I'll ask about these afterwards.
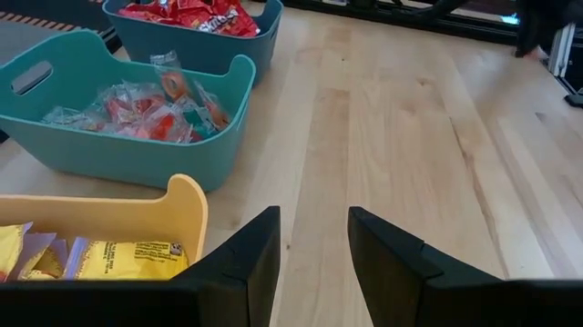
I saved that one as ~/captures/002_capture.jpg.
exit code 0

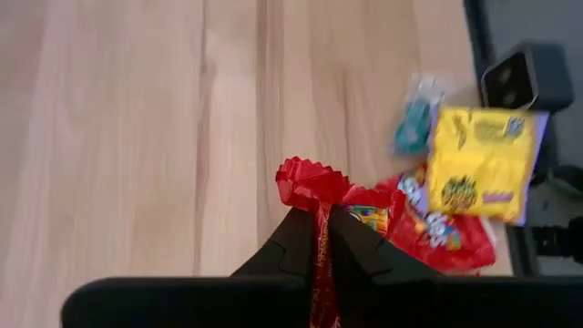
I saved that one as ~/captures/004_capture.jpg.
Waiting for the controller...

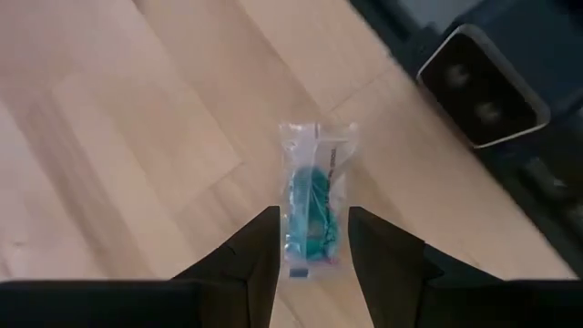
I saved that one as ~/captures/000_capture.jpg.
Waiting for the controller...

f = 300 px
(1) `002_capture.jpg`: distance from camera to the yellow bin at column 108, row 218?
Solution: 20.6 cm.
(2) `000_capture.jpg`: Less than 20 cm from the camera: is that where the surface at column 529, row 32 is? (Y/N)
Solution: Y.
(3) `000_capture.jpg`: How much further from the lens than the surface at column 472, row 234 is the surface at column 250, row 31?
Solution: 2.4 cm.
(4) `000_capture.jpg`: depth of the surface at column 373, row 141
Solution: 14.4 cm.
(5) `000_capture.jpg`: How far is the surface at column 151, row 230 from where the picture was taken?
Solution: 15.3 cm.
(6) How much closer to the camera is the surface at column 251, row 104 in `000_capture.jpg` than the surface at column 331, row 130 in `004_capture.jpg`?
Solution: 8.1 cm.
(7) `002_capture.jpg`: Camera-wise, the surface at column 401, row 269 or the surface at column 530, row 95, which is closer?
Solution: The surface at column 401, row 269.
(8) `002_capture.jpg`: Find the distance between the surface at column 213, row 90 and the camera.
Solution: 32.2 cm.
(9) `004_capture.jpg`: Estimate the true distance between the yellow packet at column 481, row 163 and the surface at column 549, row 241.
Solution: 7.8 cm.
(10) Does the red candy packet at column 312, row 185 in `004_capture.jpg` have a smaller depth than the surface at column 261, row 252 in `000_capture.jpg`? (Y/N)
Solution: N.
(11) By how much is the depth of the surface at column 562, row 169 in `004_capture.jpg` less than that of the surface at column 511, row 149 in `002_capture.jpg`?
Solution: 18.0 cm.
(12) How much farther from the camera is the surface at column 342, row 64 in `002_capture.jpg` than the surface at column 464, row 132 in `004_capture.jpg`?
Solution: 26.4 cm.
